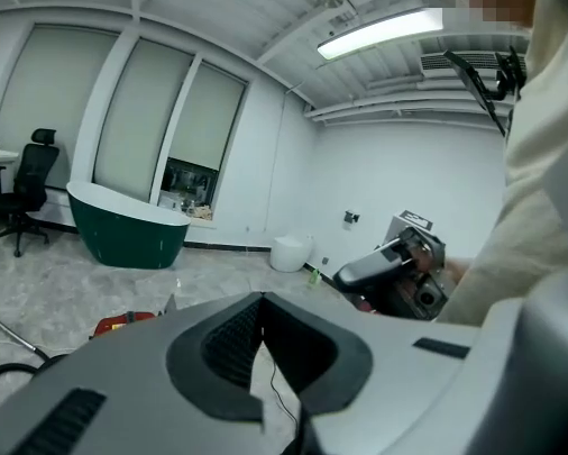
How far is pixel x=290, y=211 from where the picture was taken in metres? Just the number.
3.02

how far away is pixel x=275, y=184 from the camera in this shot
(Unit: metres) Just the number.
2.68

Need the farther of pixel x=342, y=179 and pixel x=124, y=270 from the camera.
pixel x=342, y=179

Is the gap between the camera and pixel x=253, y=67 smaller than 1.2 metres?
no

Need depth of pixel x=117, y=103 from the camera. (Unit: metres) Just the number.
1.11

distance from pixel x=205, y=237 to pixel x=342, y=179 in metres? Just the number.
2.21

